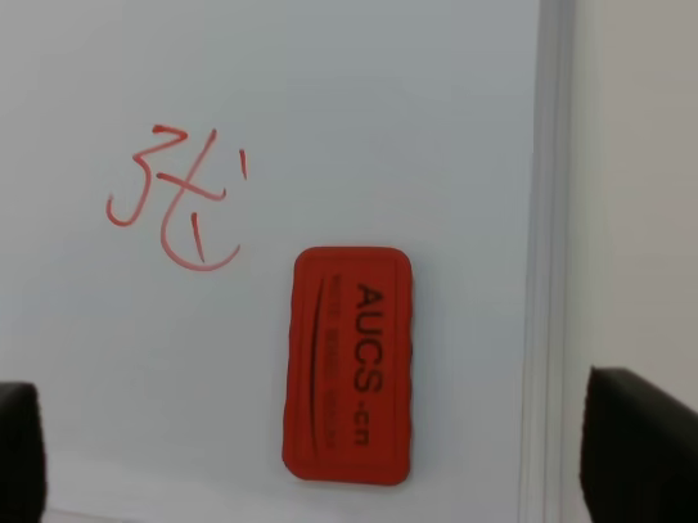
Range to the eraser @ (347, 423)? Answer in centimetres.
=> Approx. 34.2 centimetres
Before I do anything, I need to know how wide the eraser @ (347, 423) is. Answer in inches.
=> Approx. 2.2 inches
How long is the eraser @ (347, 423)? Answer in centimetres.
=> Approx. 10.5 centimetres
